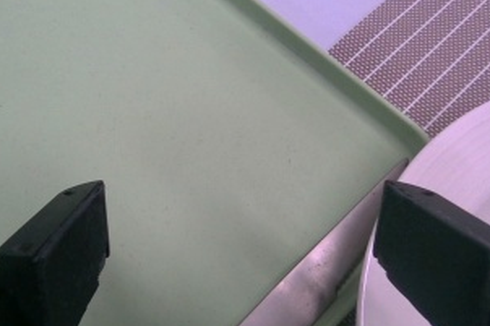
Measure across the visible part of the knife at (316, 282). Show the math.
Actual size ≈ 2.0 cm
Edge pixels: (297, 264), (333, 299)
Size in the image = √((333 - 297)² + (299 - 264)²) = 50 px
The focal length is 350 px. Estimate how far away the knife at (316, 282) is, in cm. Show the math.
Distance from the camera = focal length · actual size / size in the image = 350 · 2.0 / 50 = 14.0 cm
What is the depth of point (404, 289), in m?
0.09
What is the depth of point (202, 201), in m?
0.17
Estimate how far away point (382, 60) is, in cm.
18.5
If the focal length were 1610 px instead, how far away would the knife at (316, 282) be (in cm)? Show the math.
Distance from the camera = focal length · actual size / size in the image = 1610 · 2.0 / 50 = 64.4 cm
